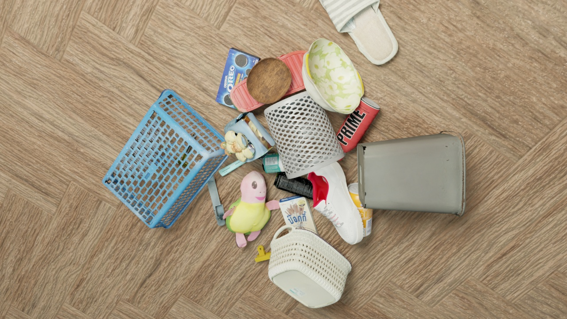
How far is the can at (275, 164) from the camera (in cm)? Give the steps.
Edges: (261, 158), (285, 171)
Physical span across the line of sight ~ 7.5 cm
Apparent span = sqrt((285 - 261)**2 + (171 - 158)**2) = 27 px
Focal length ~ 410 px
Depth = focal length * physical span / apparent span = 410 * 7.5 / 27 = 113.9 cm
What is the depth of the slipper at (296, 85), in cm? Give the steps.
Edges: (230, 98), (301, 68)
Physical span across the line of sight ~ 19.9 cm
Apparent span = sqrt((301 - 230)**2 + (98 - 68)**2) = 77 px
Depth = focal length * physical span / apparent span = 410 * 19.9 / 77 = 106.0 cm
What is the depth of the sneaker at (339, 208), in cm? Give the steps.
Edges: (320, 168), (350, 244)
Physical span across the line of sight ~ 21.8 cm
Apparent span = sqrt((350 - 320)**2 + (244 - 168)**2) = 82 px
Depth = focal length * physical span / apparent span = 410 * 21.8 / 82 = 109.0 cm
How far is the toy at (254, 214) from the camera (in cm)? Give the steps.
Edges: (264, 177), (226, 226)
Physical span across the line of sight ~ 18.1 cm
Apparent span = sqrt((264 - 226)**2 + (226 - 177)**2) = 62 px
Depth = focal length * physical span / apparent span = 410 * 18.1 / 62 = 119.7 cm
